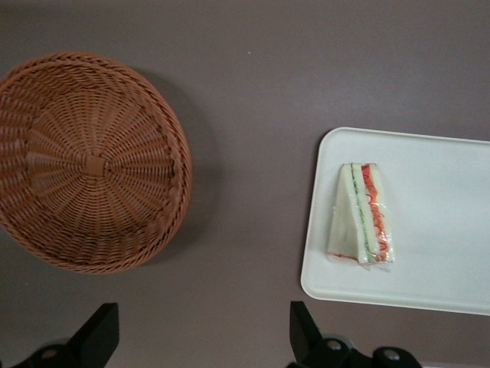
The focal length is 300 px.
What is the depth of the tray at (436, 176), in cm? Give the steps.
Real size ≈ 26.6 cm
Edges: (394, 305), (410, 134)
Size in pixels = √((410 - 394)² + (305 - 134)²) = 172 px
Depth = focal length × real size / size in pixels = 300 × 26.6 / 172 = 46.4 cm
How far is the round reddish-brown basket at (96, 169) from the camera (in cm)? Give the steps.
Real size ≈ 29.0 cm
Edges: (96, 55), (96, 273)
Size in pixels = 273 - 55 = 218 px
Depth = focal length × real size / size in pixels = 300 × 29.0 / 218 = 39.9 cm
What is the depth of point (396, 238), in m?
0.45
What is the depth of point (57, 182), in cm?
43.3
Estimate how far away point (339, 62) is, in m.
0.41
